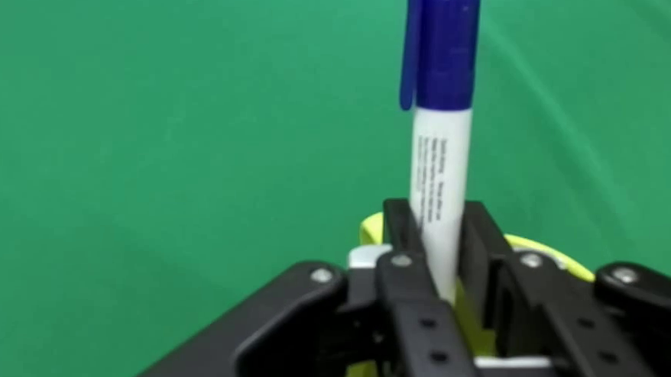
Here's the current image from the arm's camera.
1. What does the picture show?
A black robotic gripper holds a marker upright above a yellow object, against a green surface.
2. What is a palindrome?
A palindrome is a word or phrase that reads the same forwards and backwards, such as "level".
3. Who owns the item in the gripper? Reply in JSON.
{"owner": null, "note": "can't tell from the photo"}
4. What's nearer the camera in this picture, point [656, 20] or the marker near [442, 134]?
marker near [442, 134]
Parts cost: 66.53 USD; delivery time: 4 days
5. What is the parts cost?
The parts cost is 66.53 USD.
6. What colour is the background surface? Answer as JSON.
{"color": "green"}
